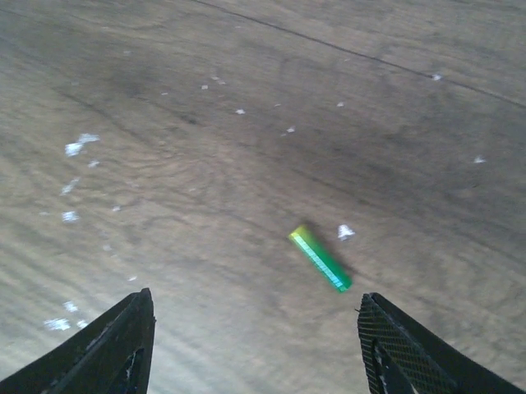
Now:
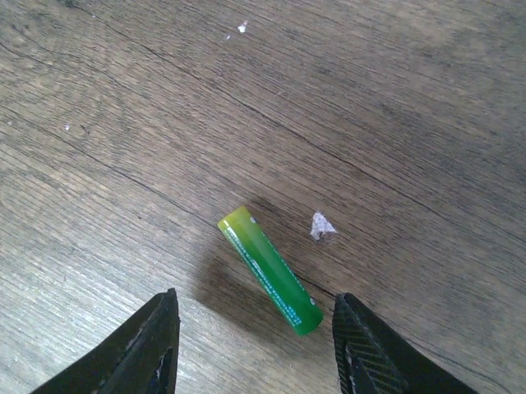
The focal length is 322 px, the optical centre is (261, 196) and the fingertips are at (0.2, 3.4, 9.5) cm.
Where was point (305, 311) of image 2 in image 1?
[343, 278]
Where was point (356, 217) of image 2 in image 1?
[363, 225]
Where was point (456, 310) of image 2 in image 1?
[424, 271]
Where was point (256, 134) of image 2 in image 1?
[303, 185]
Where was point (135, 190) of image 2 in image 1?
[235, 221]
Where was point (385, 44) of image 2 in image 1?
[367, 134]
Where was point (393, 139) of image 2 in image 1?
[377, 182]
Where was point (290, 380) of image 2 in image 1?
[337, 325]
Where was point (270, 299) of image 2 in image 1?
[320, 277]
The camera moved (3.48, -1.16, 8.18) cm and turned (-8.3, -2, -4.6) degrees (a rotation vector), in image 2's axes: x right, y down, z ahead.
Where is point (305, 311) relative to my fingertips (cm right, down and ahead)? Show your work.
Same point in image 1: (343, 278)
Lens distortion: small
Corrected for the turn = (343, 278) rotated by (8.3, 2, 4.6) degrees = (348, 237)
Parallax in y = 237 - 311 = -74 px
Pixels from centre = 237 - 196 = 41 px
Depth = (focal length * move down - pixels from centre * move ahead) / parallax = (322 * (-1.16) - 41 * 8.18) / (-74) = (-373.52 - 335.38) / (-74) = -708.9 / (-74) = 9.6 cm
Right of the camera = (x - centre x) * depth / focal length = (305 - 261) * 9.6 / 322 = 1.3 cm
Down from the camera = (y - centre y) * depth / focal length = (311 - 196) * 9.6 / 322 = 3.4 cm
Offset = (right, down, depth) - fingertips = (1.3, 3.4, 9.6) - (0.2, 3.4, 9.5) = (1.1, 0.0, 0.1) cm
Between the fingers? yes
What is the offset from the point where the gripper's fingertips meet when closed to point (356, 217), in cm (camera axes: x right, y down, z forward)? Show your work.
Same point in image 1: (363, 225)
Lens distortion: small
Corrected for the turn = (363, 225) rotated by (8.3, 2, 4.6) degrees = (374, 187)
Parallax in y = 187 - 217 = -30 px
Pixels from centre = 187 - 196 = -9 px
Depth = (focal length * move down - pixels from centre * move ahead) / parallax = (322 * (-1.16) - (-9) * 8.18) / (-30) = (-373.52 - (-73.62)) / (-30) = -299.9 / (-30) = 10.0 cm
Right of the camera = (x - centre x) * depth / focal length = (356 - 261) * 10.0 / 322 = 3.0 cm
Down from the camera = (y - centre y) * depth / focal length = (217 - 196) * 10.0 / 322 = 0.7 cm
Offset = (right, down, depth) - fingertips = (3.0, 0.7, 10.0) - (0.2, 3.4, 9.5) = (2.8, -2.7, 0.5) cm
Between the fingers? no
